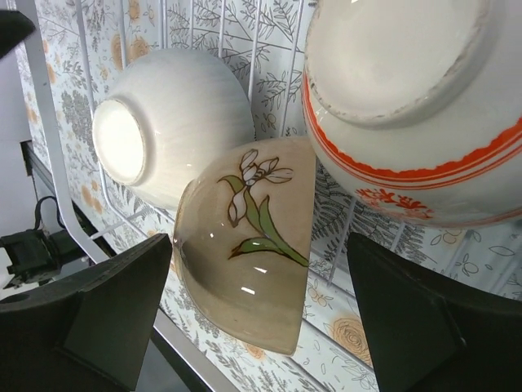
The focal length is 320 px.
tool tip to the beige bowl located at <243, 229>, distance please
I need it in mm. around 22 millimetres
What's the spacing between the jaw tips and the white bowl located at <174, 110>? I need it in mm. around 93 millimetres
